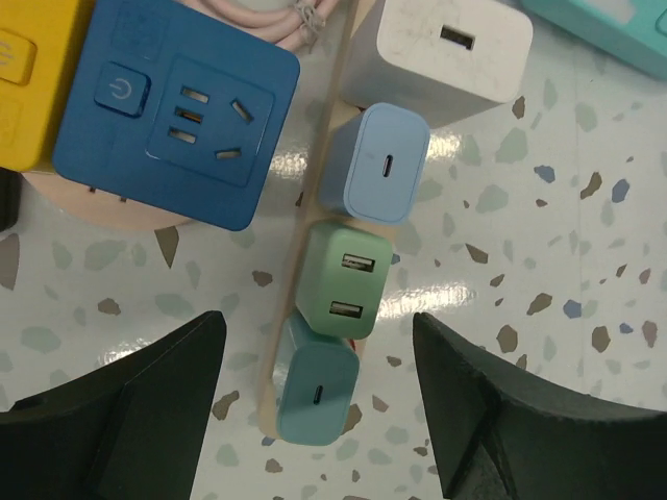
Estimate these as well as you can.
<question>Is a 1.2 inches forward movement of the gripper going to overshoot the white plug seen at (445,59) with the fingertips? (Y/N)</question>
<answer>N.</answer>
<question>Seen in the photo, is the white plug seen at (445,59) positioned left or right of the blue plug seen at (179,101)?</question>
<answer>Right.</answer>
